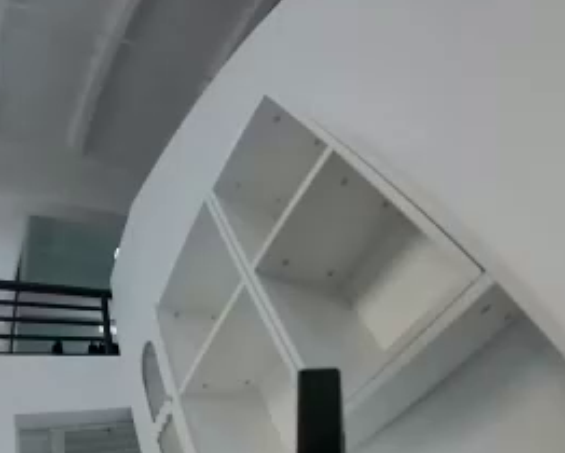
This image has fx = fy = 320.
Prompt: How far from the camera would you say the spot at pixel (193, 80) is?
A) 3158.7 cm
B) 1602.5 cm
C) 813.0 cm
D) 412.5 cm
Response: D) 412.5 cm

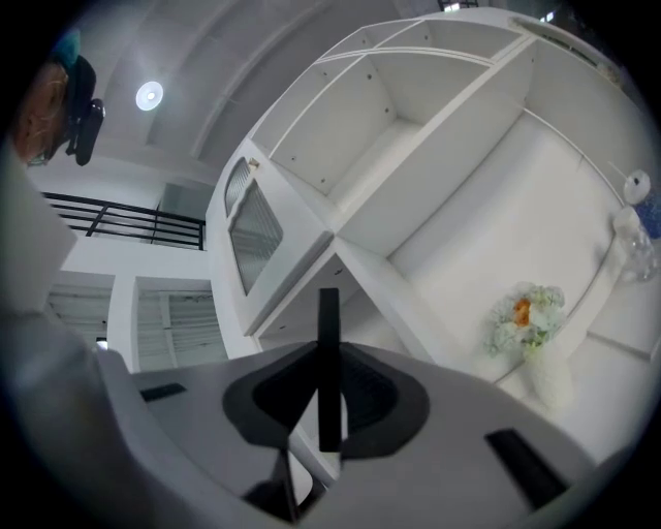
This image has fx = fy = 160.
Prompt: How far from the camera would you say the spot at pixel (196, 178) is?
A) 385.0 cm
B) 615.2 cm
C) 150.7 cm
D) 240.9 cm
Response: D) 240.9 cm

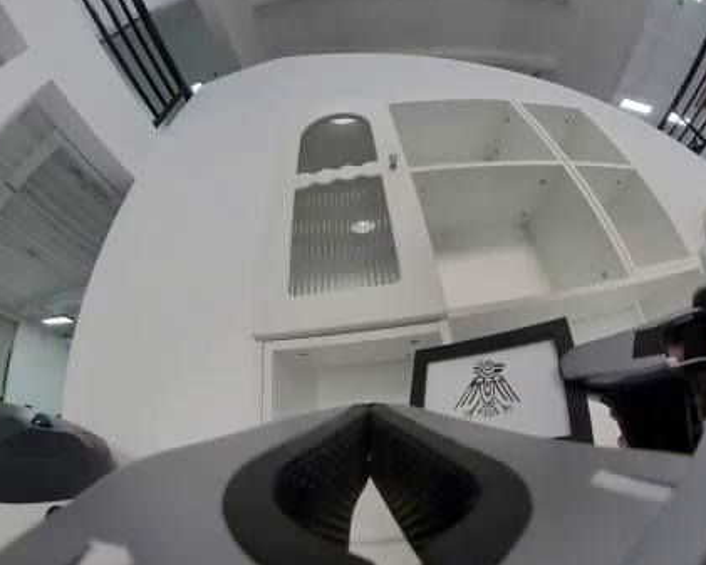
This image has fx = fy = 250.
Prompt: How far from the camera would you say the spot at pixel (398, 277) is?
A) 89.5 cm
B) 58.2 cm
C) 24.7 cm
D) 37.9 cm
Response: D) 37.9 cm

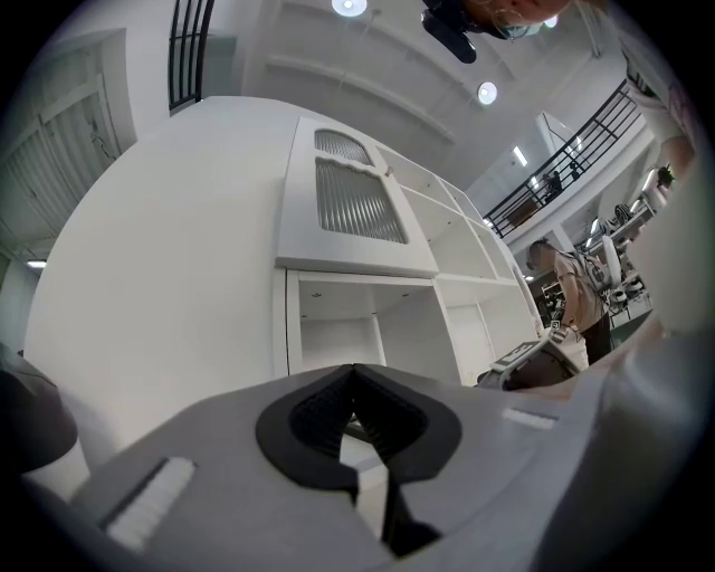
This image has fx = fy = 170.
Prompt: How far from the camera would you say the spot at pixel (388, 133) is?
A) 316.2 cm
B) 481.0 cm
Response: A) 316.2 cm

